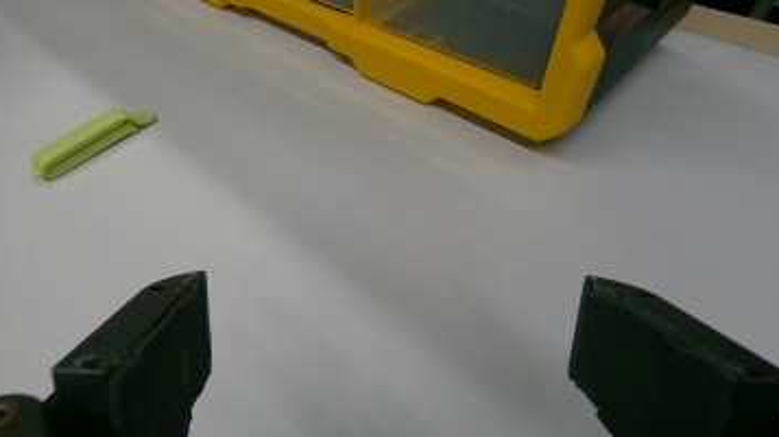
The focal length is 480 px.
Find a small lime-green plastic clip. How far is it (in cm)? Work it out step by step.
Pixel: (112, 125)
Endpoints: (34, 171), (138, 111)
Size in the image = √((138 - 34)² + (171 - 111)²) = 120 px
True size ≈ 6.2 cm
Distance from the camera = focal length × true size / size in the image = 480 × 6.2 / 120 = 24.8 cm
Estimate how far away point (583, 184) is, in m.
0.22
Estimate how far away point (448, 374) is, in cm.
16.5
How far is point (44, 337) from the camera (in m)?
0.19
